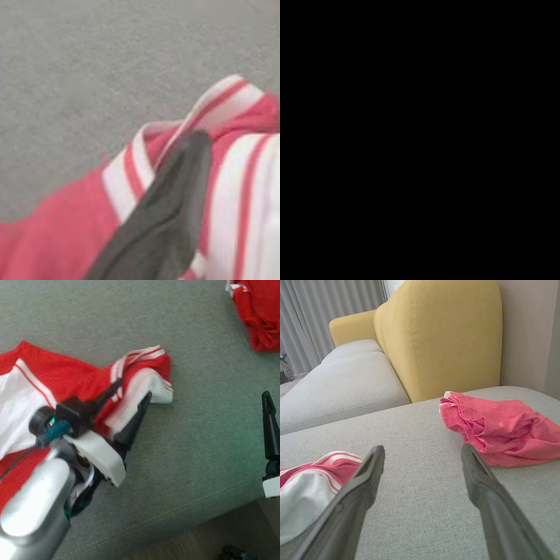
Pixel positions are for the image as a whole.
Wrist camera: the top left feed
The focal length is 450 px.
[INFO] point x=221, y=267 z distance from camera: 13.0 cm.
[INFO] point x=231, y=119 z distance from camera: 17.9 cm.
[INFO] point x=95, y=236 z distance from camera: 13.5 cm.
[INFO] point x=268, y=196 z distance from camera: 13.6 cm.
